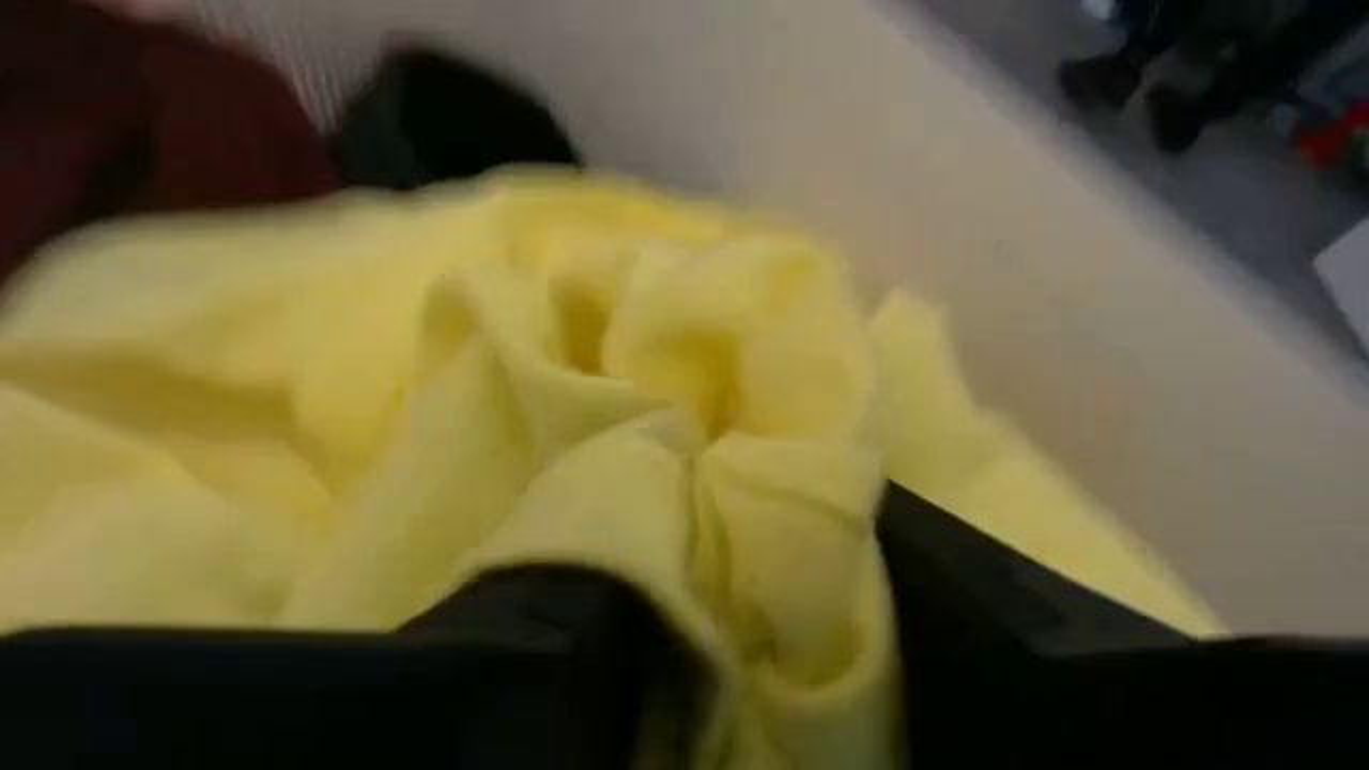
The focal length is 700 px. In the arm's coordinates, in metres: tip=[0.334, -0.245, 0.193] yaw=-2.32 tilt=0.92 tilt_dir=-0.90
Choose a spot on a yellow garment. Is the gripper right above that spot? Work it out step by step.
Yellow garment: pixel (762, 533)
Spot straight below the gripper: (747, 505)
Offset right in the image ≈ -0.007 m, ignoring height (the point only appears right of the landing spot because of the viewpoint)
Offset up in the image ≈ -0.016 m
Image right, in the arm's axes = (cos(yaw), sin(yaw)) = (cos(-2.32), sin(-2.32)) = (-0.681, -0.732)
Image up, in the arm's axes = (-sin(yaw), cos(yaw)) = (0.732, -0.681)
Move = offset right × image right + offset up × image up = -0.007 × (-0.681, -0.732) + (-0.016) × (0.732, -0.681) = (-0.007, 0.016) m
New position = tip + move = (0.334, -0.245) + (-0.007, 0.016) = (0.327, -0.229) m
Distance to move = √((-0.007)² + 0.016²) = 0.017 m
Lined up (within 0.02 m)? 0.017 < 0.02, so yes
